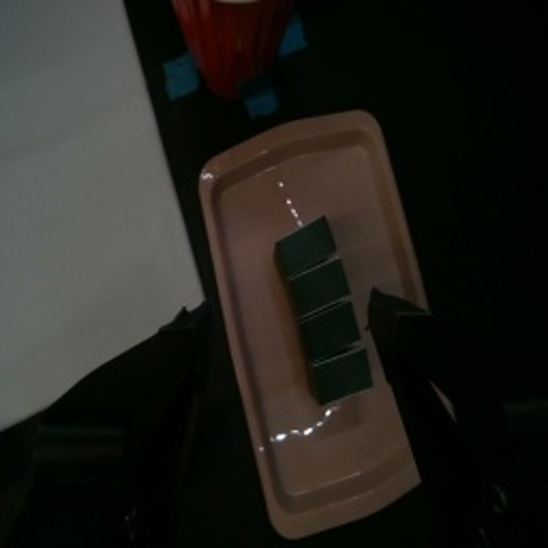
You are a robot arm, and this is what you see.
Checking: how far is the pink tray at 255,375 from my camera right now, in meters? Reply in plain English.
From the viewpoint of this photo, the pink tray at 255,375 is 0.251m away.
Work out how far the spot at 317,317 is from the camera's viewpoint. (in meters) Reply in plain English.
The picture puts the spot at 317,317 at a depth of 0.236m.
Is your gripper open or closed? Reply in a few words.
It is open.
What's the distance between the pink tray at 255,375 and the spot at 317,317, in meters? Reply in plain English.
The spot at 317,317 lies at a distance from the pink tray at 255,375 of about 0.058m.
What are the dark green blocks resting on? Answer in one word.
Tray
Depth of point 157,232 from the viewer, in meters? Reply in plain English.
The picture puts point 157,232 at a depth of 0.252m.
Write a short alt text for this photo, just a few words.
Gripper over green blocks in a row
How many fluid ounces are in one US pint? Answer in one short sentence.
One US pint is 16 US fluid ounces.
